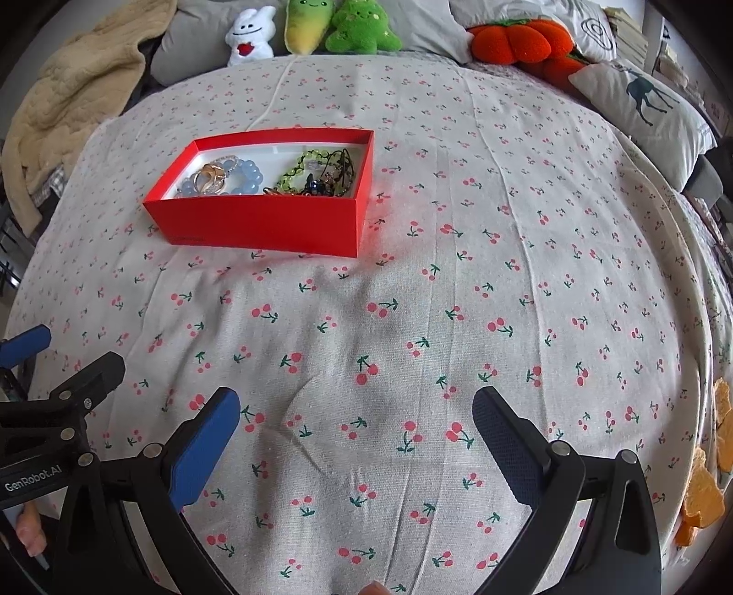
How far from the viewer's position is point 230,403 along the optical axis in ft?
0.308

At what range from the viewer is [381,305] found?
181mm

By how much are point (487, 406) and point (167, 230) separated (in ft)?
0.865

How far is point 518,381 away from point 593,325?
0.302ft

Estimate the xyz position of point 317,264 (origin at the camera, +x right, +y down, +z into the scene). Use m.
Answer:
(-0.029, -0.032, 0.197)

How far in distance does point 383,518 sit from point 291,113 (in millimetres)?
435

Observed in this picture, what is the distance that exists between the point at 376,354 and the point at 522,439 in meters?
0.108

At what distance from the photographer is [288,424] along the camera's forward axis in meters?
0.143

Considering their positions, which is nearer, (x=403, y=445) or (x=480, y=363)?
(x=403, y=445)

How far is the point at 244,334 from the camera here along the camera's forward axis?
17.7cm

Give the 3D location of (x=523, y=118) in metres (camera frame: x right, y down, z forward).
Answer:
(0.253, -0.292, 0.301)

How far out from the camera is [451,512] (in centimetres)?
11.4

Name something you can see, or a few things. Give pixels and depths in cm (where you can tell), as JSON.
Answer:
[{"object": "beige blanket", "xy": [68, 100]}, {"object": "green bead bracelet", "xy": [298, 171]}, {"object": "deer-print pillow", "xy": [642, 109]}, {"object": "red box", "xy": [257, 224], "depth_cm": 18.6}, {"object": "blue bead bracelet", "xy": [249, 176]}]

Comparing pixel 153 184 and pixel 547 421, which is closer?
pixel 547 421

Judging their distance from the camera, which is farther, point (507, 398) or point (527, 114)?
point (527, 114)

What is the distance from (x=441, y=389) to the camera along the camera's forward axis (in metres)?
0.155

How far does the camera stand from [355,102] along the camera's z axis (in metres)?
0.304

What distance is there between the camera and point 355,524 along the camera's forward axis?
11.4 cm
